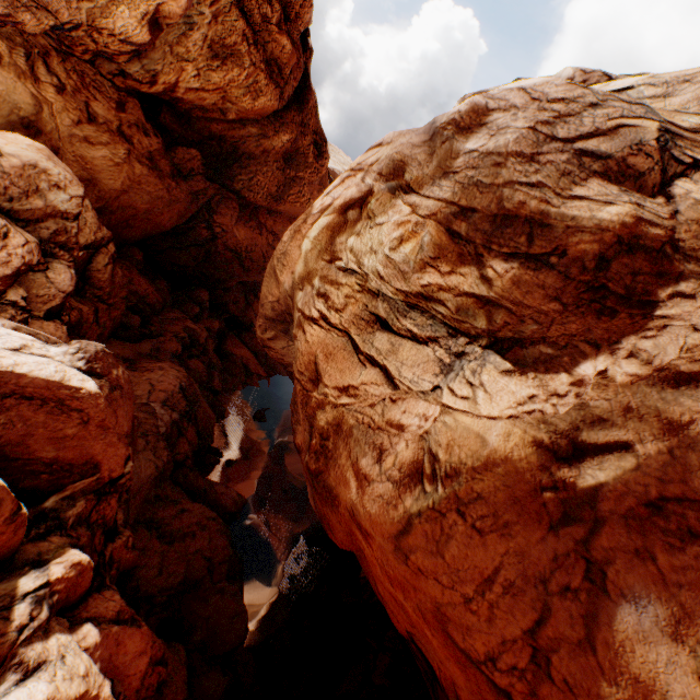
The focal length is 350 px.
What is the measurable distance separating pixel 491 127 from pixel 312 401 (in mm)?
12630

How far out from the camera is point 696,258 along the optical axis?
31.4 ft

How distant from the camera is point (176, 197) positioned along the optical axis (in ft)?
95.8

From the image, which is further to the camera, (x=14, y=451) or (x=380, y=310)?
(x=380, y=310)

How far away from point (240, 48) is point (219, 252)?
648 inches

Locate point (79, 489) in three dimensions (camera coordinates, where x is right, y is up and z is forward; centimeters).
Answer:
(-738, -380, 955)

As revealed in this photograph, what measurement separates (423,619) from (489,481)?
14.4ft

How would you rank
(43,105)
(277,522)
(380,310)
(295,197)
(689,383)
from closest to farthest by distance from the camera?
(689,383)
(380,310)
(43,105)
(277,522)
(295,197)

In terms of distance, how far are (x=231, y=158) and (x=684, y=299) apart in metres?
30.0

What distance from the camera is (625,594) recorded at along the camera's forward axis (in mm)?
7895

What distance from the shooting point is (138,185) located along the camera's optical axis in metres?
26.4

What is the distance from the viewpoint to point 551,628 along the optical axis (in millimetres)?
8250

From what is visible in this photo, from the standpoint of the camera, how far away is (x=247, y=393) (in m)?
39.6

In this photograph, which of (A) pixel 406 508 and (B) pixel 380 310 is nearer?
(A) pixel 406 508

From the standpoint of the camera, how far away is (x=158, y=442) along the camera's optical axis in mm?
20406

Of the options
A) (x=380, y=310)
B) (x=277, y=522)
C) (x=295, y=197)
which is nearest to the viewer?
(x=380, y=310)

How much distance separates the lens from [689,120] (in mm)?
12750

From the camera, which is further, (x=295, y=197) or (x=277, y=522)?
(x=295, y=197)

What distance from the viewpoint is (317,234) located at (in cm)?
1606

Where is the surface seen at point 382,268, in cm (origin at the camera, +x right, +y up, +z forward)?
(123, 312, 1339)

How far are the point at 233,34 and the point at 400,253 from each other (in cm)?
1852

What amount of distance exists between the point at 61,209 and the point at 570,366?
78.1 feet

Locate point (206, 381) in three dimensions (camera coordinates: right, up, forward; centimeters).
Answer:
(-1355, -294, 3297)
